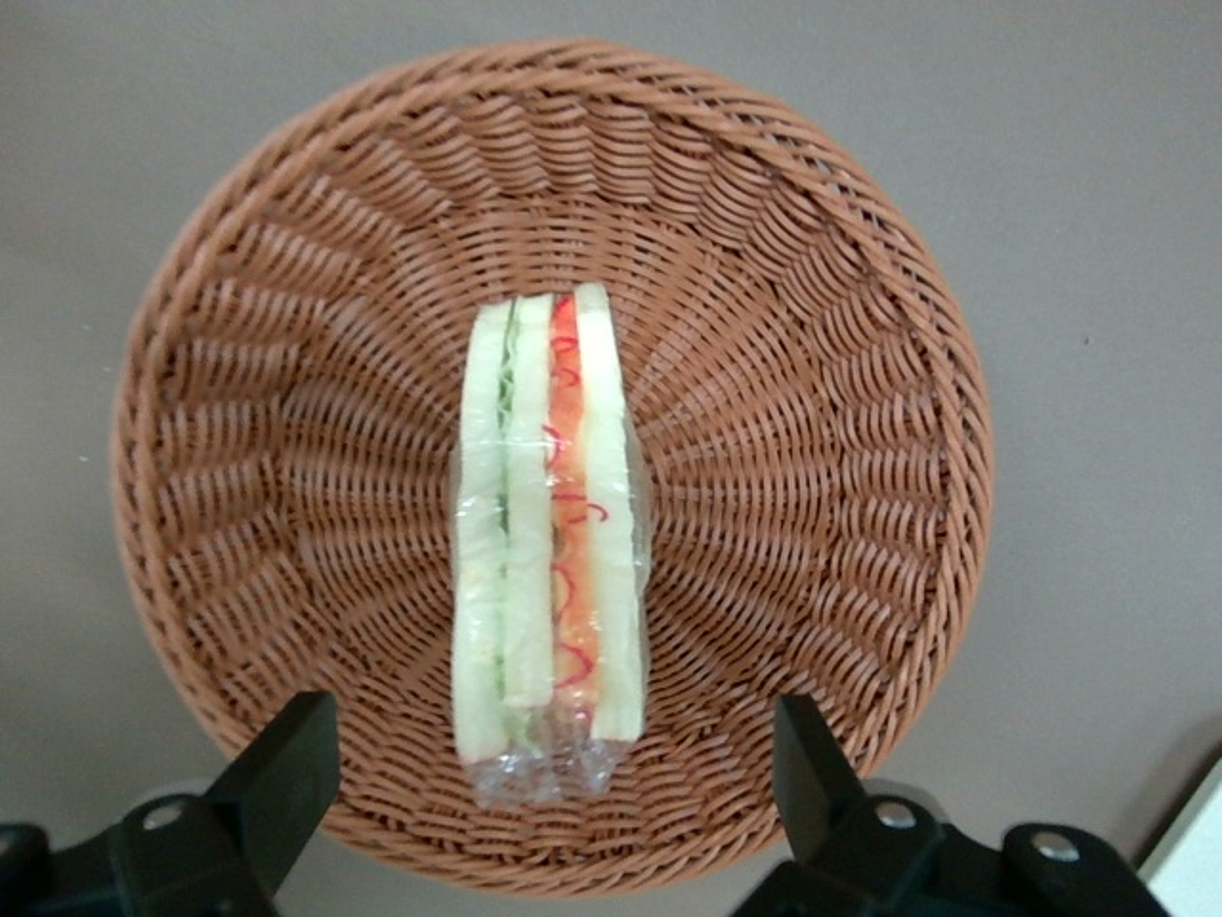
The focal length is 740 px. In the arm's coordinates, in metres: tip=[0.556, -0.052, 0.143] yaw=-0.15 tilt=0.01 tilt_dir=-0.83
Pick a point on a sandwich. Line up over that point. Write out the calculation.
Sandwich: at (545, 553)
Going straight down, the gripper lands at: (566, 665)
Gap right in the image ~ -0.006 m
Gap up in the image ~ 0.023 m
Image right, in the arm's axes = (cos(yaw), sin(yaw)) = (cos(-0.15), sin(-0.15)) = (0.989, -0.149)
Image up, in the arm's axes = (-sin(yaw), cos(yaw)) = (0.149, 0.989)
Move = gap right * image right + gap up * image up = -0.006 * (0.989, -0.149) + 0.023 * (0.149, 0.989) = (-0.003, 0.024) m
Target = tip + move = (0.556, -0.052) + (-0.003, 0.024) = (0.553, -0.028) m
Length of the move = sqrt((-0.003)**2 + 0.024**2) = 0.024 m
Lined up already (within 0.02 m)? 0.024 >= 0.02, so no
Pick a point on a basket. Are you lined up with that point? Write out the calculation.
Basket: at (823, 383)
Going straight down, the gripper lands at: (566, 665)
Gap right in the image ~ 0.094 m
Gap up in the image ~ 0.063 m
Image right, in the arm's axes = (cos(yaw), sin(yaw)) = (cos(-0.15), sin(-0.15)) = (0.989, -0.149)
Image up, in the arm's axes = (-sin(yaw), cos(yaw)) = (0.149, 0.989)
Move = gap right * image right + gap up * image up = 0.094 * (0.989, -0.149) + 0.063 * (0.149, 0.989) = (0.102, 0.048) m
Target = tip + move = (0.556, -0.052) + (0.102, 0.048) = (0.658, -0.004) m
Length of the move = sqrt(0.102**2 + 0.048**2) = 0.113 m
Lined up (within 0.02 m)? 0.113 >= 0.02, so no
